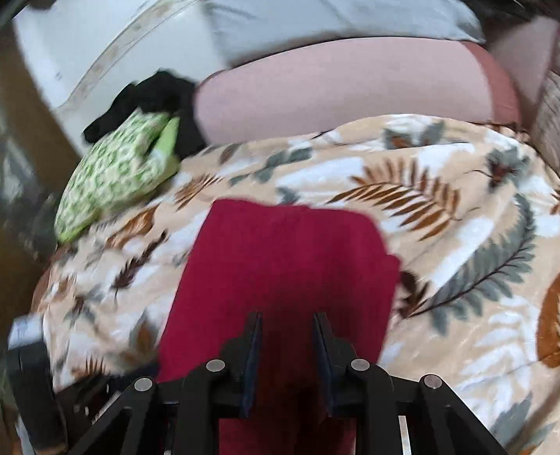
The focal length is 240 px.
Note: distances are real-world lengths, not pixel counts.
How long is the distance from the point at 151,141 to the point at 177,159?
9.2 cm

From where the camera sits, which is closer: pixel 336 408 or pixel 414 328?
pixel 336 408

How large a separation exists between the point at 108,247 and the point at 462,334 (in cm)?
62.4

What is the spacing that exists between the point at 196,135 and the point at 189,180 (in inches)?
4.18

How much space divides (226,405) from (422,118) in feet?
1.504

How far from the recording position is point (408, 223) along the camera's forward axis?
0.246m

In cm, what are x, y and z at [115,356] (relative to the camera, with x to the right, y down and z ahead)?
(-22.2, 16.3, 23.1)

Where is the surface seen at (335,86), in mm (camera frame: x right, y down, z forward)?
(99, -262, 382)

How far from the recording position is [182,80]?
50.6 cm

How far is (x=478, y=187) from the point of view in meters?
0.235

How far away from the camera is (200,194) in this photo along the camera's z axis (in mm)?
411

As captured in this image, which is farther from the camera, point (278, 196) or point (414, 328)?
point (278, 196)

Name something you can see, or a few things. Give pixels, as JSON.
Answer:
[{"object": "grey pillow", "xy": [320, 15]}]

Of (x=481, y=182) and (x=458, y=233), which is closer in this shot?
(x=458, y=233)

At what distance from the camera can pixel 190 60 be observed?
24.73 inches

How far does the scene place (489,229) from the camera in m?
0.182

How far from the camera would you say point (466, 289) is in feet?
0.555

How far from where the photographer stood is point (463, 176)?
25.8 centimetres
